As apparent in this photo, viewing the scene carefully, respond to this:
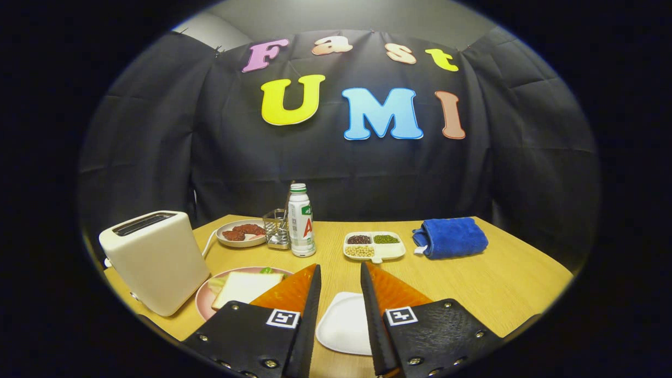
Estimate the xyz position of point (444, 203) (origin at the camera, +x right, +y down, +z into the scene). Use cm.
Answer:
(51.1, 7.3, 73.8)

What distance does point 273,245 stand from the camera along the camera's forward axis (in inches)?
17.93

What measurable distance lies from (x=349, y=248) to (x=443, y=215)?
578 mm

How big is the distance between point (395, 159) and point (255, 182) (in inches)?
25.07

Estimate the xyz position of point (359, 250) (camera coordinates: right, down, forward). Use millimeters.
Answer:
(58, 173, 415)

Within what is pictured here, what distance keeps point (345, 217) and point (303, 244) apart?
0.379 m

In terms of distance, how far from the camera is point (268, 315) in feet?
0.190

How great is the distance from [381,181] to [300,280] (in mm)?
686

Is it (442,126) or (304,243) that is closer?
(304,243)

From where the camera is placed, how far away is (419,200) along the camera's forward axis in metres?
0.746

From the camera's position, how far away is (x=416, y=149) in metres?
0.718

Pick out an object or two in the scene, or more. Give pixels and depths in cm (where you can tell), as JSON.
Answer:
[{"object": "bench", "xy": [478, 275], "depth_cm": 24.3}, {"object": "towel", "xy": [451, 237], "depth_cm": 34.7}, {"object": "toaster", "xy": [155, 259]}]

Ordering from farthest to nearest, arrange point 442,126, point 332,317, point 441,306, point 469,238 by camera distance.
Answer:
point 442,126, point 469,238, point 332,317, point 441,306

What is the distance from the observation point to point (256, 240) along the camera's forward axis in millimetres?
464

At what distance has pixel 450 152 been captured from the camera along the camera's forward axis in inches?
27.74

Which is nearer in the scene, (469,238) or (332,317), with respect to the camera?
(332,317)

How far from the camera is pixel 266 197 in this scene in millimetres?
779

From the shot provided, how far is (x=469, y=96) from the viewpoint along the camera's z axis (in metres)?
0.641
